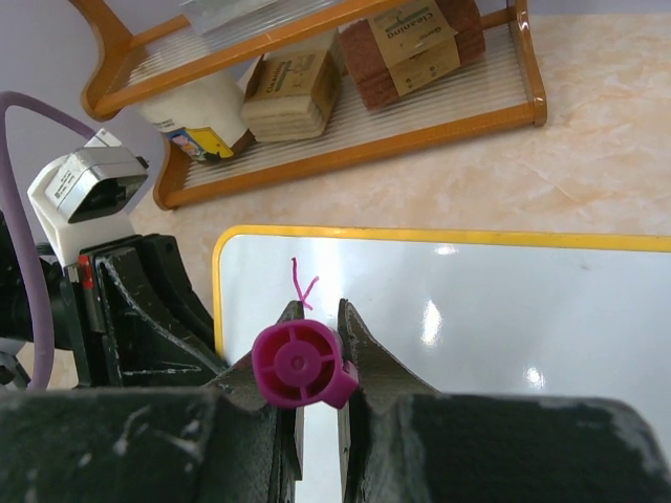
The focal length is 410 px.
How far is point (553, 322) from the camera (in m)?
0.17
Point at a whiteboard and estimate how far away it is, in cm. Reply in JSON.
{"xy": [529, 316], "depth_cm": 17.2}
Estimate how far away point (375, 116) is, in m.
0.50
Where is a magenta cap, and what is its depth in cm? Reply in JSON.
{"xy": [301, 371], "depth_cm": 7.3}
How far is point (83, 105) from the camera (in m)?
0.47
